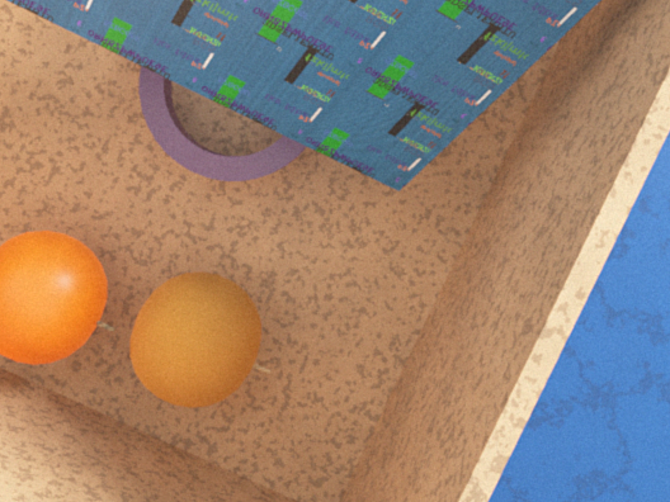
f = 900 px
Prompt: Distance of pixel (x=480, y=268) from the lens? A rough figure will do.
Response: Pixel (x=480, y=268) sits about 46 centimetres away.

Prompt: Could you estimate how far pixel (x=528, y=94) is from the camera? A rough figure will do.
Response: It's roughly 52 centimetres from the lens.

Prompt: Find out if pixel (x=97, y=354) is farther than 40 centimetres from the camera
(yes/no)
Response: Yes.

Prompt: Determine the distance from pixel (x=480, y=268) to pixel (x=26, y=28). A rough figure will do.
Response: roughly 29 centimetres

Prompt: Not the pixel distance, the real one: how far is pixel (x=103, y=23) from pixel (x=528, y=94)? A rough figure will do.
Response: Estimated: 24 centimetres.

